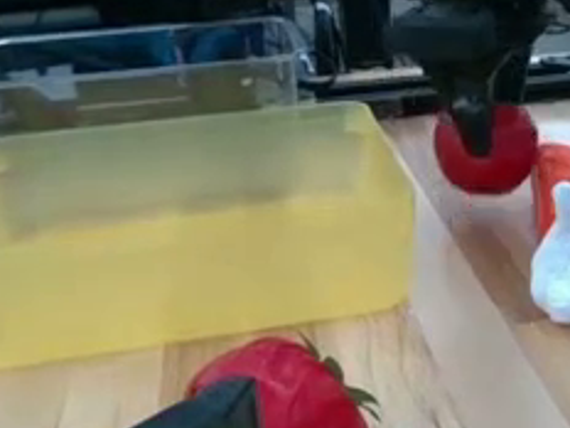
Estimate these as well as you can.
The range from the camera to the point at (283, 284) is 420 mm.
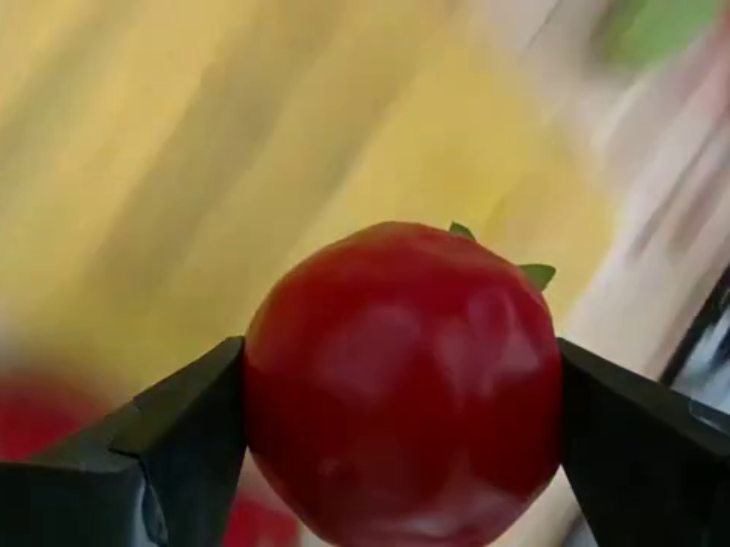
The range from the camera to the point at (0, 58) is 183 mm.
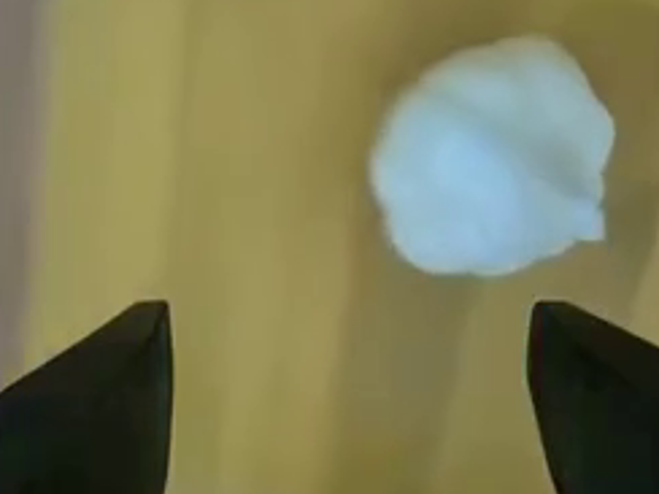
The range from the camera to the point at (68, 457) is 68 mm.
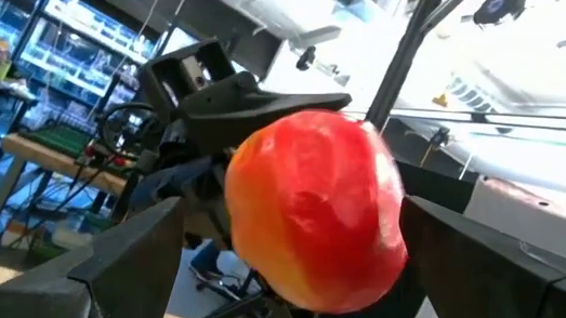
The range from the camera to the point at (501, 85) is 3462 mm.
